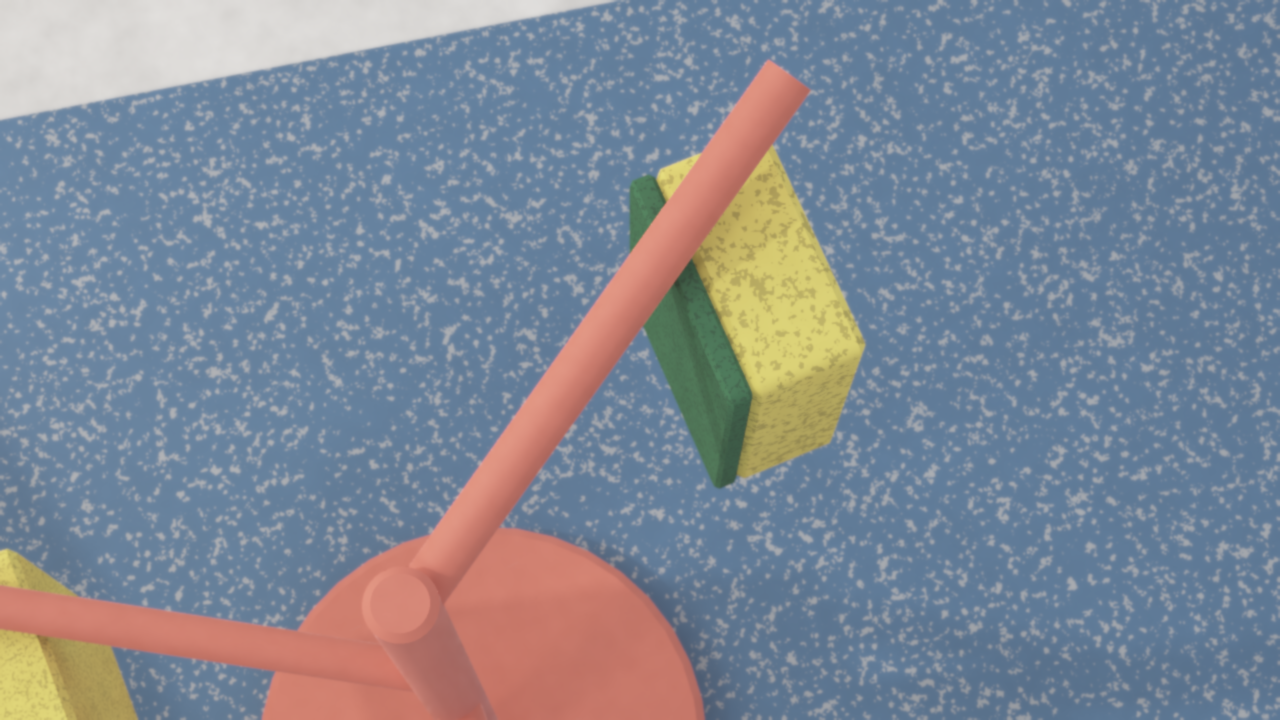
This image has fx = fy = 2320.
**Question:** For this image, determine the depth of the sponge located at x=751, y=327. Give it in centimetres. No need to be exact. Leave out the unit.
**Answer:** 52

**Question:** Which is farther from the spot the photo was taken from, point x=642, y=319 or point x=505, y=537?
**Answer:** point x=505, y=537

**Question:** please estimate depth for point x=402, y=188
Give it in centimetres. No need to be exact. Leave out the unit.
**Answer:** 87

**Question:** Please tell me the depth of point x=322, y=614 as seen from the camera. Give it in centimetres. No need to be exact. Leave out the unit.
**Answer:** 81

